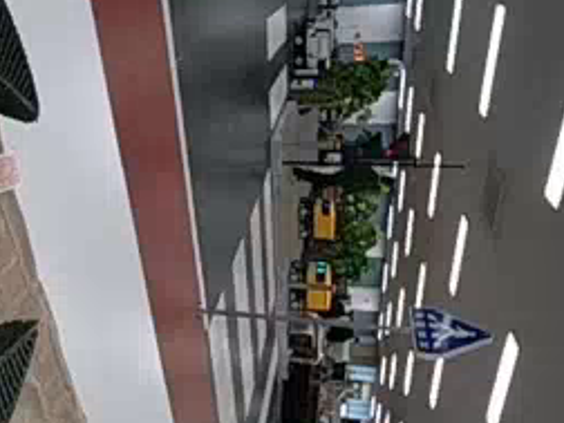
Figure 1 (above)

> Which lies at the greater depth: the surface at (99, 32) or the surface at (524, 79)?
My answer is the surface at (524, 79).
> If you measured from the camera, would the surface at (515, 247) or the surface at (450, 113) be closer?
Looks like the surface at (515, 247).
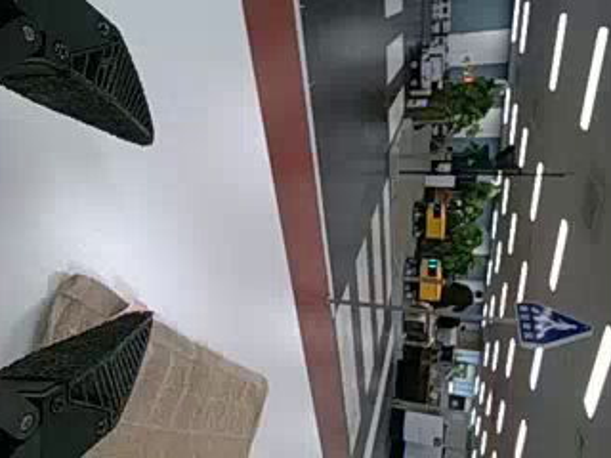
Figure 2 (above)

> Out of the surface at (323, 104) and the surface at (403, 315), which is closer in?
The surface at (323, 104) is nearer the lens.
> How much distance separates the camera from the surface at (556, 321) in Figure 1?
It's 4.06 m away.
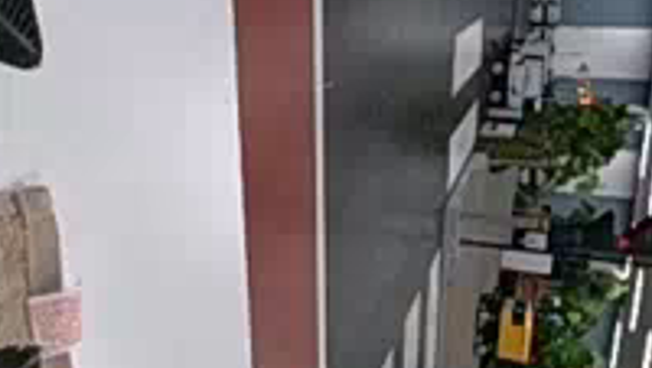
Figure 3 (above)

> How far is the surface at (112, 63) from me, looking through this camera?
I'd say 0.32 m.
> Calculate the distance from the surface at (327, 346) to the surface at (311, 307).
Around 0.37 m, point to point.
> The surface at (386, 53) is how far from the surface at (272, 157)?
Approximately 1.74 m.
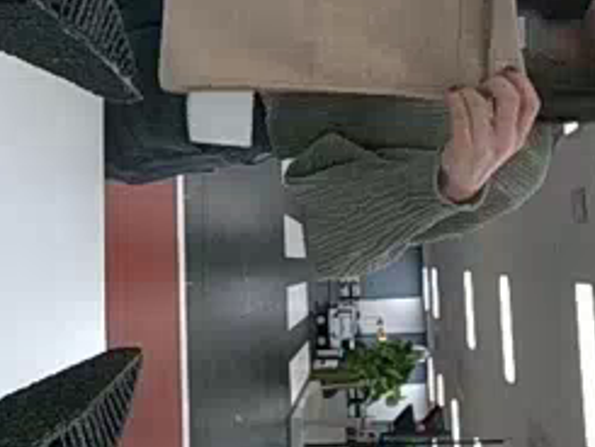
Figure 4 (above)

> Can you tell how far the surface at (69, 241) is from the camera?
Estimated at 0.52 m.
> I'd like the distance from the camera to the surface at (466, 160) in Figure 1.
7.16 m, roughly.
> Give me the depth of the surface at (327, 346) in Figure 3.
3.55 m, roughly.
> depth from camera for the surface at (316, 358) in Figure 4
Roughly 9.39 m.
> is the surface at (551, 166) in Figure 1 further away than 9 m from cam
no
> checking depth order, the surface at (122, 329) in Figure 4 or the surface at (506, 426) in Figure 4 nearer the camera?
The surface at (122, 329) in Figure 4 is closer to the camera.
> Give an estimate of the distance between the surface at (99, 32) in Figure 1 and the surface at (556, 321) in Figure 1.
My estimate is 3.91 m.
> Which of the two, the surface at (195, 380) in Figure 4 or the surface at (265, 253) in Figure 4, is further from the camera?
The surface at (265, 253) in Figure 4 sits farther back.
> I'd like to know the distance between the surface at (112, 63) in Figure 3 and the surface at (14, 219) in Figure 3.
~0.09 m
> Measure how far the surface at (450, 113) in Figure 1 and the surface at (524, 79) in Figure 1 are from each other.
3.29 m
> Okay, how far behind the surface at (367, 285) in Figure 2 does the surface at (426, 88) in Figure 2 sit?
Roughly 3.42 m farther from the camera.
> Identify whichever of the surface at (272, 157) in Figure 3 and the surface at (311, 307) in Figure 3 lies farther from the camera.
the surface at (311, 307) in Figure 3
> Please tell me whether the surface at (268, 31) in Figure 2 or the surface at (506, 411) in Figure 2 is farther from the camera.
The surface at (506, 411) in Figure 2 is further away.
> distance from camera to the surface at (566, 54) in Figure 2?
Somewhere near 6.73 m.
